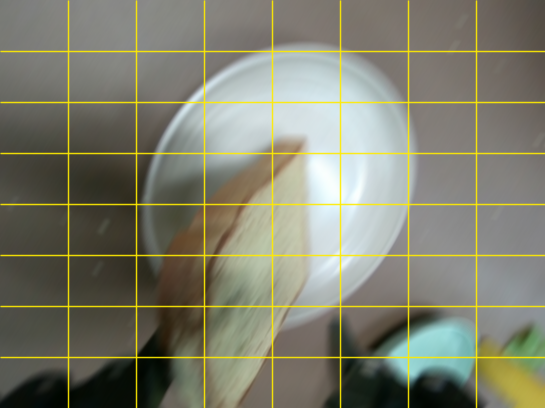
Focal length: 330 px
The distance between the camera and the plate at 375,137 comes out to twenty-four centimetres.
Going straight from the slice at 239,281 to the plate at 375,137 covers sixteen centimetres.
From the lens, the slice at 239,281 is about fourteen centimetres away.
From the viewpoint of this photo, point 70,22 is sixteen centimetres away.
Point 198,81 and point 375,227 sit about eighteen centimetres from each other.
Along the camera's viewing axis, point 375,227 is twenty-eight centimetres out.
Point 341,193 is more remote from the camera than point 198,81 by seven centimetres.
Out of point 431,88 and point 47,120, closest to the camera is point 47,120.
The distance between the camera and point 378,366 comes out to eleven centimetres.
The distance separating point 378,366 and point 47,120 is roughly nineteen centimetres.
